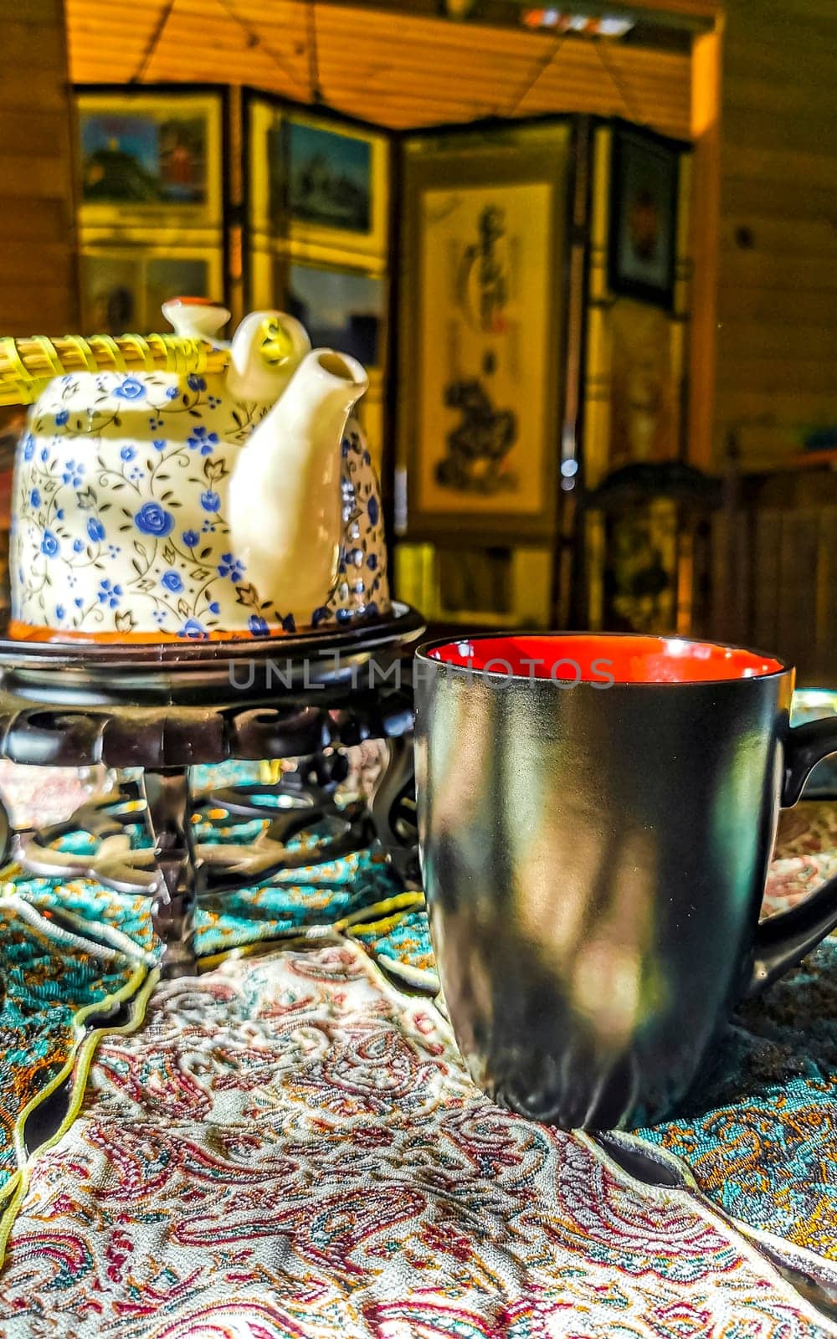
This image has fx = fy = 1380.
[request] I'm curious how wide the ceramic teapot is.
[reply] Somewhere near 12.1 centimetres.
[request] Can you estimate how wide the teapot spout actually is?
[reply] 3.6 centimetres or so.
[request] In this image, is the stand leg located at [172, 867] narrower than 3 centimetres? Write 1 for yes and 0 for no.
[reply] 1
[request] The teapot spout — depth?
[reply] The teapot spout sits about 45.0 centimetres away.
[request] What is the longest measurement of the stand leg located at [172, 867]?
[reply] close to 6.9 centimetres
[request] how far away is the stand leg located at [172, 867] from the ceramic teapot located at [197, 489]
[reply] I'd say 12.6 centimetres.
